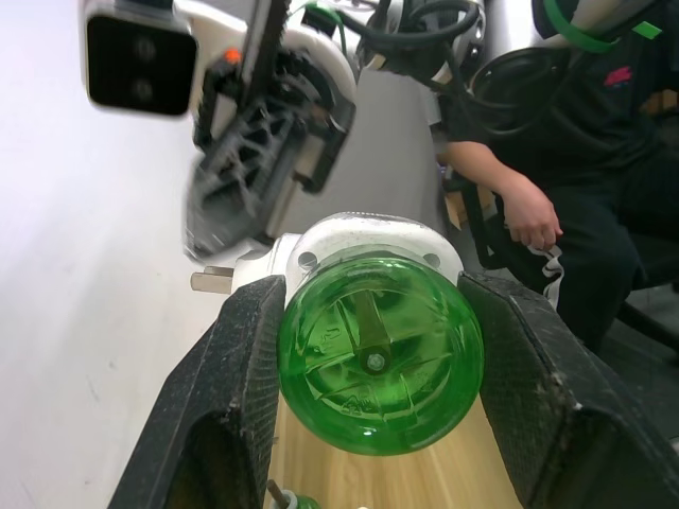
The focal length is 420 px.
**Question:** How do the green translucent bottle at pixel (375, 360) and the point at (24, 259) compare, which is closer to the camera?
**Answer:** the green translucent bottle at pixel (375, 360)

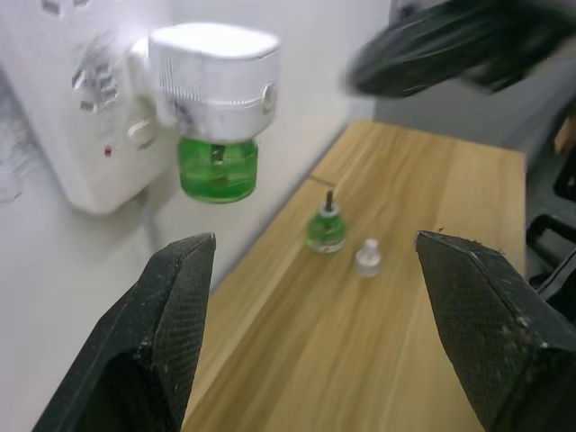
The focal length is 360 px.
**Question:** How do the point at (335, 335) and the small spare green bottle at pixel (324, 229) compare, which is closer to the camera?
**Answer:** the point at (335, 335)

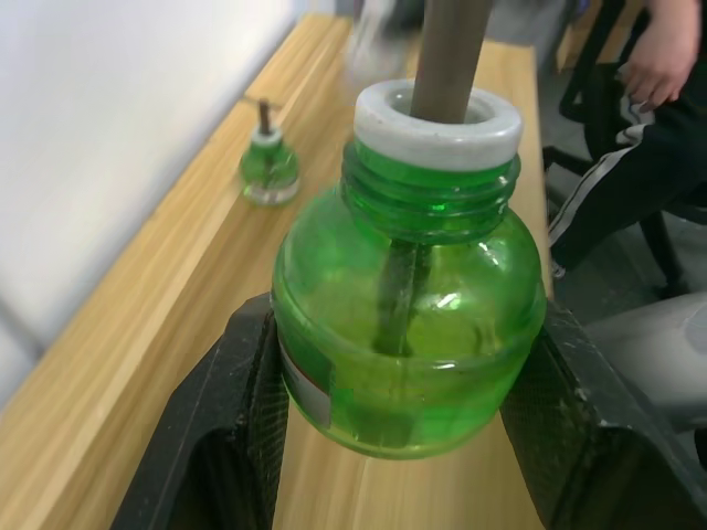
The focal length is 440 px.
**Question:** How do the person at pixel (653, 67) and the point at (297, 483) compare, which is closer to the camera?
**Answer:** the point at (297, 483)

